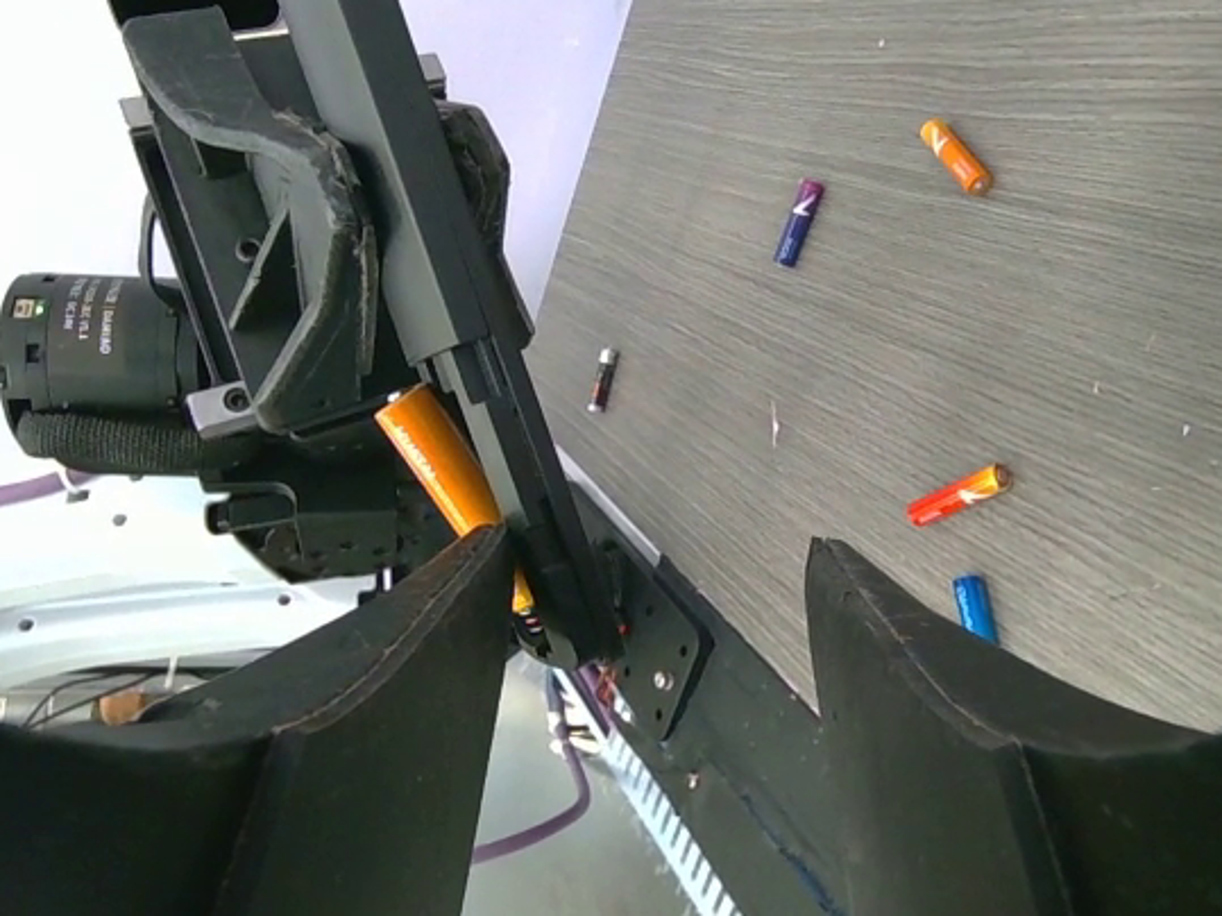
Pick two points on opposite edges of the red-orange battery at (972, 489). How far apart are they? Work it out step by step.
True size: about 4.3 cm
Endpoints: (910, 519), (1009, 473)
Size in pixels = sqrt((1009 - 910)^2 + (519 - 473)^2) = 109 px
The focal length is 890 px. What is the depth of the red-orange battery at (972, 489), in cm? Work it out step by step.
Depth = focal length * true size / size in pixels = 890 * 4.3 / 109 = 35.1 cm
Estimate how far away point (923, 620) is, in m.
0.103
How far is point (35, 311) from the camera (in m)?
0.255
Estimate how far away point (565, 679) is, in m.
0.578
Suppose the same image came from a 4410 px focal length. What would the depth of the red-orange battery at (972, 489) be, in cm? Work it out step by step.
Depth = focal length * true size / size in pixels = 4410 * 4.3 / 109 = 174.0 cm
